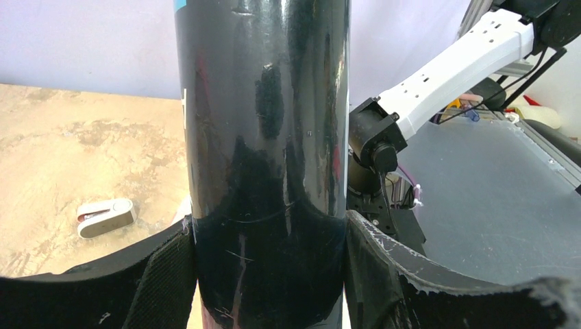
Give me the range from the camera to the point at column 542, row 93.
2415mm
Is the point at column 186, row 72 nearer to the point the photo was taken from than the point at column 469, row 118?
yes
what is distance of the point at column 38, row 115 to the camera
535mm
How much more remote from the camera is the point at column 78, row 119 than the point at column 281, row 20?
462mm
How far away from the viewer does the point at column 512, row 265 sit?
427mm
